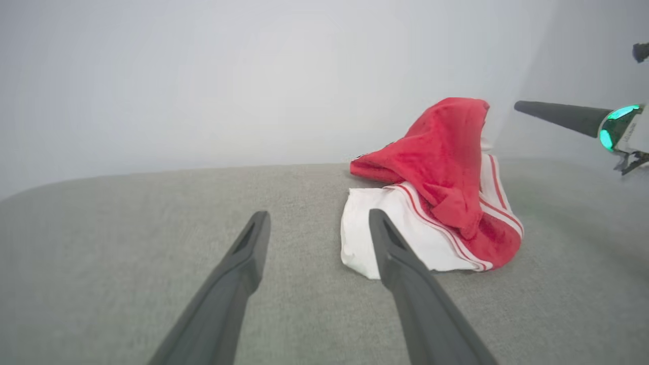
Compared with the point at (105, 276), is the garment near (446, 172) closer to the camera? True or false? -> false
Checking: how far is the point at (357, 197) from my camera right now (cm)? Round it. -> 28 centimeters
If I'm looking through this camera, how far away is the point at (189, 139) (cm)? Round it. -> 48 centimeters
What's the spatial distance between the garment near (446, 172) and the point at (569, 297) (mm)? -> 153 millimeters
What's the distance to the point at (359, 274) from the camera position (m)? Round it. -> 0.22 meters
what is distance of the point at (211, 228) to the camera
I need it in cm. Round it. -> 25 centimeters
